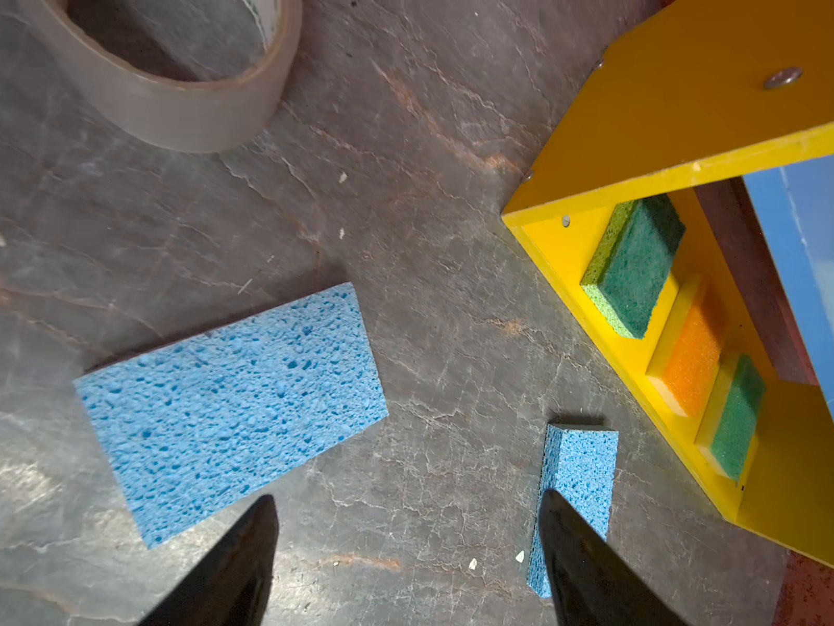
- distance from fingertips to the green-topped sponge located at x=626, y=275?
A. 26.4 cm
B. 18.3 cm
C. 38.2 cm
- A
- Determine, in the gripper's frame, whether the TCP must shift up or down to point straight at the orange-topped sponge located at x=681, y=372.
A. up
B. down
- B
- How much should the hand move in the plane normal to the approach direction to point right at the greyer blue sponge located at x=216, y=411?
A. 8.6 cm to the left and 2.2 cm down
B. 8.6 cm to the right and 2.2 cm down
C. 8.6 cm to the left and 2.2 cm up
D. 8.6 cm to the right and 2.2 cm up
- A
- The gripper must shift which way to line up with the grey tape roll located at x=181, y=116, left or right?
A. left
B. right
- A
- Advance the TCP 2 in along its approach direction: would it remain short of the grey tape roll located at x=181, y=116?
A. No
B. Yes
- B
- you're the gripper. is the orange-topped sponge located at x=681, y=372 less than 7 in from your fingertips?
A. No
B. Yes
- A
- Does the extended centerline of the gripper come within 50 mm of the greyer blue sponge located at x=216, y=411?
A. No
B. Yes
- A
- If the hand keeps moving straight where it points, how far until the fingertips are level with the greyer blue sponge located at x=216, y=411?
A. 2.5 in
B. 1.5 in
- A
